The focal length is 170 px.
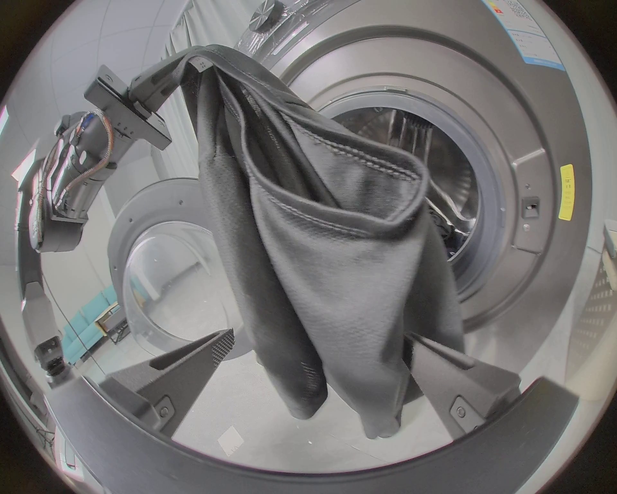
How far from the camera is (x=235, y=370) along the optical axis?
616 mm

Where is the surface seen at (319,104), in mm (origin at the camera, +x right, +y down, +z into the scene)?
(13, -179, 170)

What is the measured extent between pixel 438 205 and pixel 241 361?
0.975 m

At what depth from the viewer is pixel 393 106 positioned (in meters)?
0.125

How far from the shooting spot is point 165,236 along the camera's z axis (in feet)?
0.885

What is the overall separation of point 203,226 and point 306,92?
0.280 m

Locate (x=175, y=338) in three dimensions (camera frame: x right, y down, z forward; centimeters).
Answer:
(-33.4, 23.0, 31.5)

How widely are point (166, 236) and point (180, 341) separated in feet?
0.870

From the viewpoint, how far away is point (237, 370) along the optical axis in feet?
2.022

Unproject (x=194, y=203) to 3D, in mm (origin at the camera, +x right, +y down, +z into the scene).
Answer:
(-215, -81, 273)

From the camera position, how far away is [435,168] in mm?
342

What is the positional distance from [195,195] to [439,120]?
0.373 m

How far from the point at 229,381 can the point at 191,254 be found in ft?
2.108

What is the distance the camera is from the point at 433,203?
369mm

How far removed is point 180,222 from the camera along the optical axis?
0.894 feet

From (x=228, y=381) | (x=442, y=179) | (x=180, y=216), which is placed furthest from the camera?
(x=228, y=381)

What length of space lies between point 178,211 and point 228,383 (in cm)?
72.8

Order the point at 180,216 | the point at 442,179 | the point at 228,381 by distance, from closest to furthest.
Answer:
the point at 180,216, the point at 442,179, the point at 228,381

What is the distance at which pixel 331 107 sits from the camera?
0.162 m

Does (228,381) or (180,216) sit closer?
(180,216)

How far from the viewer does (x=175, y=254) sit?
0.950 feet

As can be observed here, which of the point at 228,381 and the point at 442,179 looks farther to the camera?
the point at 228,381
